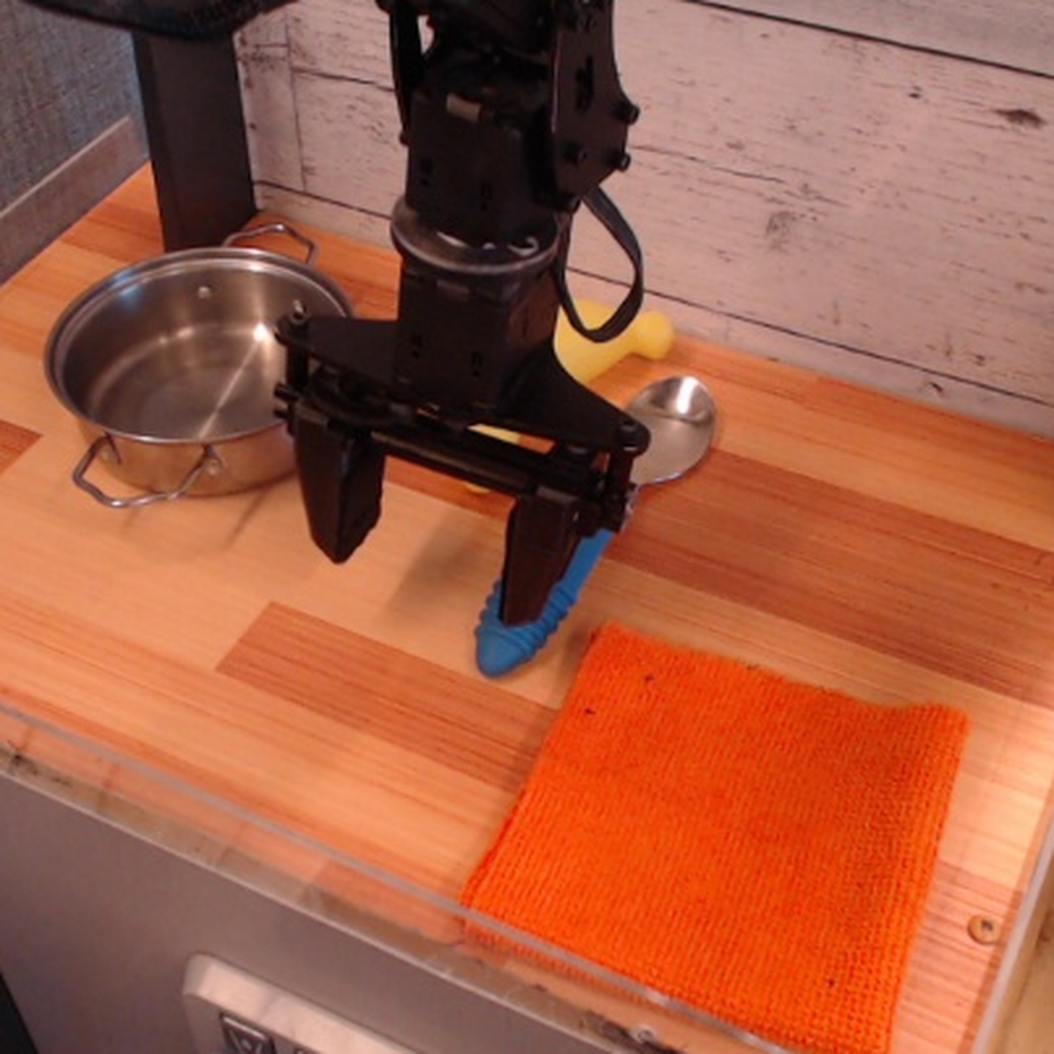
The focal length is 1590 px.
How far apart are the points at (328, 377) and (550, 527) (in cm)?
7.2
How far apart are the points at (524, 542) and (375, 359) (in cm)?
6.0
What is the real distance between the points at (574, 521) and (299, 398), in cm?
7.9
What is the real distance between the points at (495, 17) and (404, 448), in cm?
13.7
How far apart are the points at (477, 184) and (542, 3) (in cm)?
4.8
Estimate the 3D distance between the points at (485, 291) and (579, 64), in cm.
5.9
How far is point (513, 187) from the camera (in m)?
0.353
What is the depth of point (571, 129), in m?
0.347
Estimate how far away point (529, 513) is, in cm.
40.3
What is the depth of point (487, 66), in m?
0.361
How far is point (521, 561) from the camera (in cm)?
41.3
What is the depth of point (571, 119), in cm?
34.5
